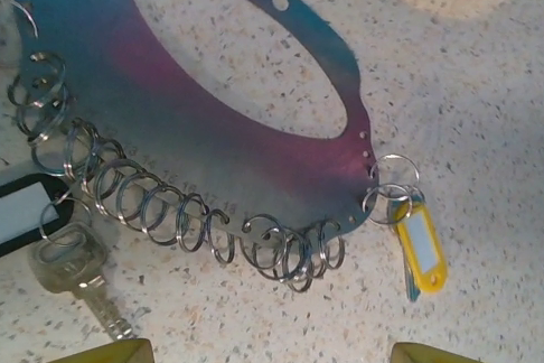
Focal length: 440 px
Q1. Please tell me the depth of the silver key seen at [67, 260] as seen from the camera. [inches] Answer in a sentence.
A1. Relative to the camera, the silver key seen at [67, 260] sits at a depth of 6 inches.

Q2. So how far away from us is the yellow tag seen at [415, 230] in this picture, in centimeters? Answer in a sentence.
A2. The yellow tag seen at [415, 230] appears at a camera distance of 22 centimeters.

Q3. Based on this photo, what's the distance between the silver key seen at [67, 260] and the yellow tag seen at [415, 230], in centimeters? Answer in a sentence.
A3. The straight-line distance between the silver key seen at [67, 260] and the yellow tag seen at [415, 230] is 16 centimeters.

